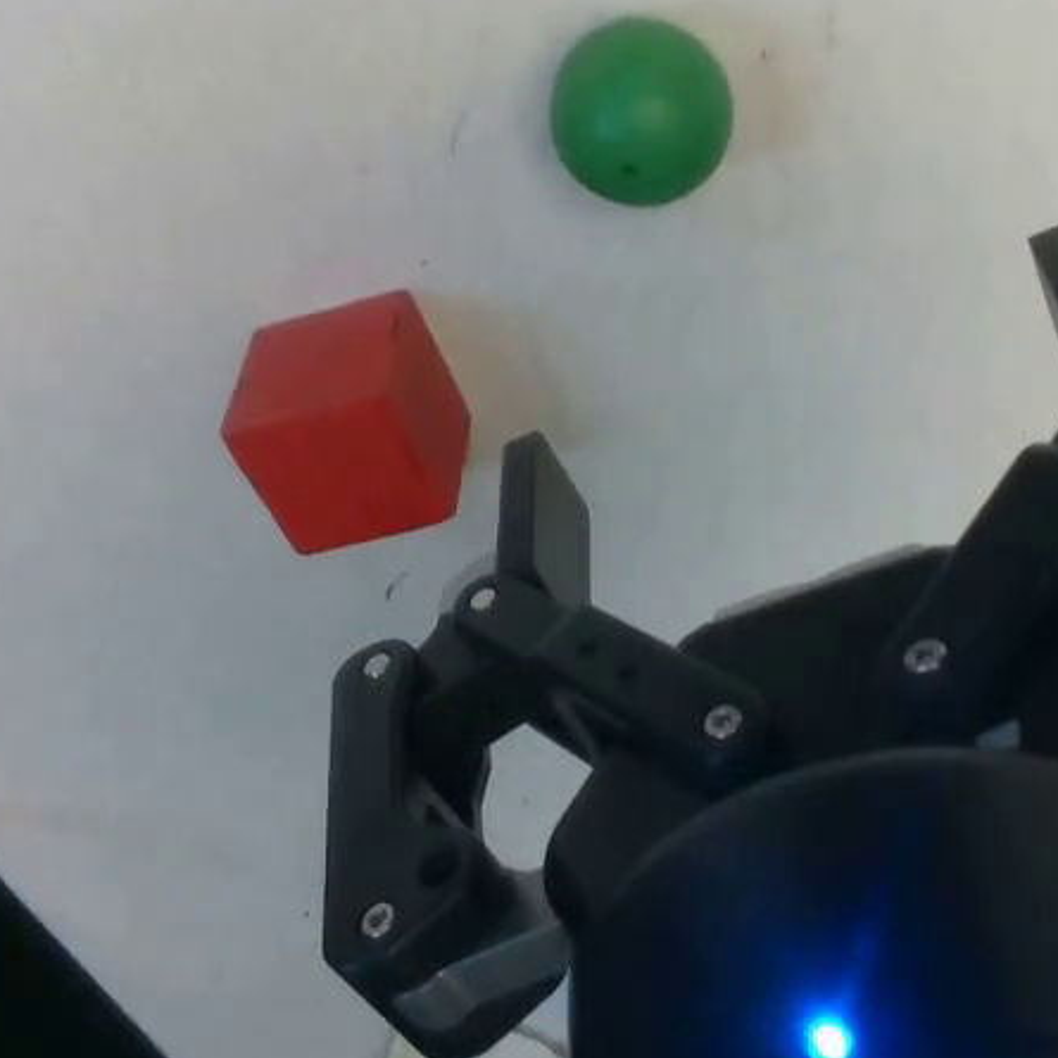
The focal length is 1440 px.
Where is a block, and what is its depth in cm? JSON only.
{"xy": [345, 424], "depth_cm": 38.4}
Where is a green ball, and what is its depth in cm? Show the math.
Location: (643, 108)
Edge pixels: (552, 110), (731, 110)
Size in the image = 731 − 552 = 179 px
Real size ≈ 4.2 cm
Depth = focal length × real size / size in the image = 1440 × 4.2 / 179 = 33.8 cm
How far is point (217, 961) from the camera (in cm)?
67.4
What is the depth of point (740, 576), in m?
0.490
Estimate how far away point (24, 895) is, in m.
0.639
